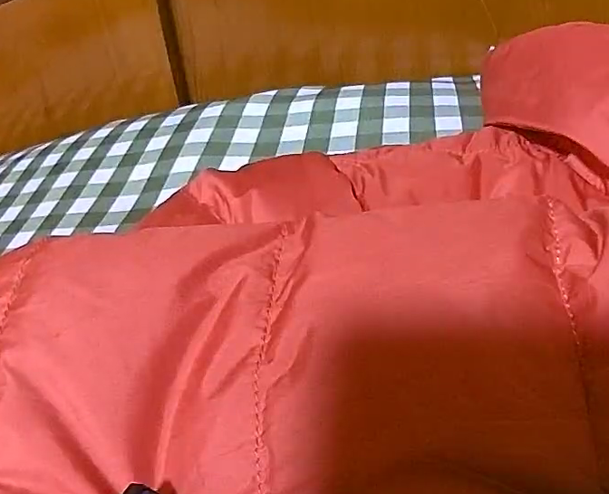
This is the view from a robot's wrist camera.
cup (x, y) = Not visible.
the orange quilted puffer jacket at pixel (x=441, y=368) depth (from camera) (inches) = 4.5
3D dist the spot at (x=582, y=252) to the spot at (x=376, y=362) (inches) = 2.5
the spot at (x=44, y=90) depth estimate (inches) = 17.6
